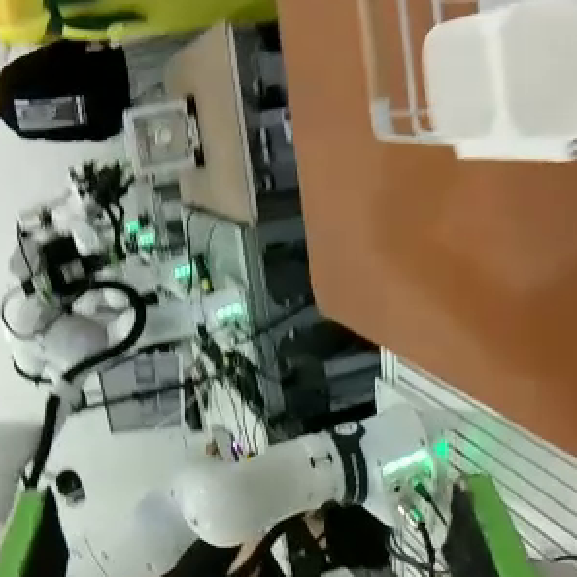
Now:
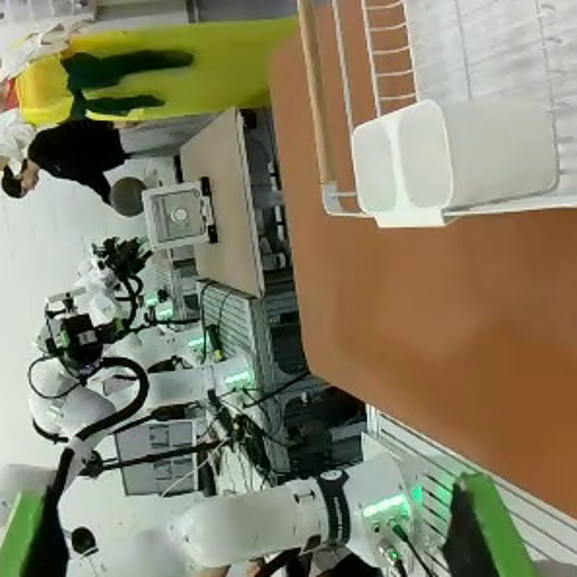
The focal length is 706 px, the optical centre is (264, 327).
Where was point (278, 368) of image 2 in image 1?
[272, 300]
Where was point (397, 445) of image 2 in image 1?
[418, 396]
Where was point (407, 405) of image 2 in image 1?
[446, 359]
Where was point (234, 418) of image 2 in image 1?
[224, 354]
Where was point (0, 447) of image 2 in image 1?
out of view
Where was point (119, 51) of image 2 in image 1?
out of view
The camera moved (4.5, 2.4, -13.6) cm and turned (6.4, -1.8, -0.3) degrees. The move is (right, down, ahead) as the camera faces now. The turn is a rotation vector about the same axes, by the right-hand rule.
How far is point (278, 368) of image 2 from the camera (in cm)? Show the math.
Match in image 1: (272, 300)
Lens distortion: small
Corrected for the turn = (272, 300) rotated by (-6.4, 1.8, 0.3) degrees = (294, 379)
Disparity in x = 294 - 278 = 16 px
Pixels from centre = 294 - 264 = 30 px
Depth = (focal length * move right - pixels from centre * move ahead) / disparity = (706 * 4.5 - 30 * (-13.6)) / 16 = (3177 - (-408)) / 16 = 3585 / 16 = 224.1 cm
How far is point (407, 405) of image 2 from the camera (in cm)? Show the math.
Match in image 1: (446, 359)
Lens distortion: small
Corrected for the turn = (446, 359) rotated by (-6.4, 1.8, 0.3) degrees = (472, 440)
Disparity in x = 472 - 407 = 65 px
Pixels from centre = 472 - 264 = 208 px
Depth = (focal length * move right - pixels from centre * move ahead) / disparity = (706 * 4.5 - 208 * (-13.6)) / 65 = (3177 - (-2828.8)) / 65 = 6005.8 / 65 = 92.4 cm
